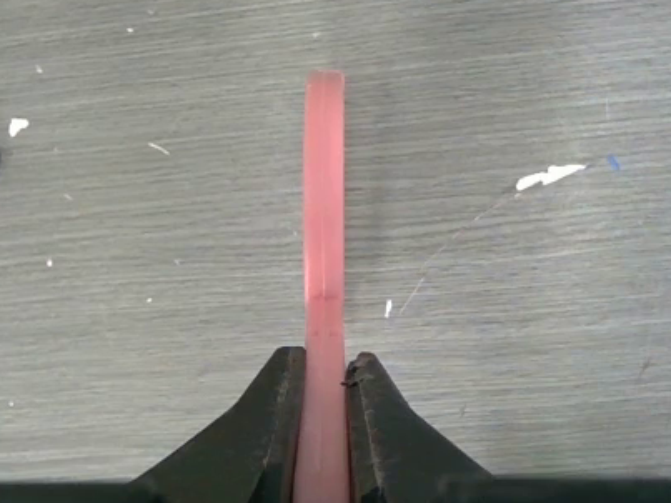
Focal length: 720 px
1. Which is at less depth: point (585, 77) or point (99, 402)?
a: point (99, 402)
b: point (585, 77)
b: point (585, 77)
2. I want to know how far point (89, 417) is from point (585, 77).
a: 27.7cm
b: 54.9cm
a: 27.7cm
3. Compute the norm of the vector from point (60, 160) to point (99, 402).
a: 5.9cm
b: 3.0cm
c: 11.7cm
c: 11.7cm
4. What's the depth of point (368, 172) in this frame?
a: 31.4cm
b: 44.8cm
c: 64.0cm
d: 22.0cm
a: 31.4cm
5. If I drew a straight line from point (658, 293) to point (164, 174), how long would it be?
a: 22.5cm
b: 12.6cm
a: 22.5cm
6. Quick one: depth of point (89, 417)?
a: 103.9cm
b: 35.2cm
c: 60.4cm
b: 35.2cm
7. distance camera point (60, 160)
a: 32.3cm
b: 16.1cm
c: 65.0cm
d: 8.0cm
a: 32.3cm
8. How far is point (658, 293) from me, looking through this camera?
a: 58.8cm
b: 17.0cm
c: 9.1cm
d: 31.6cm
d: 31.6cm
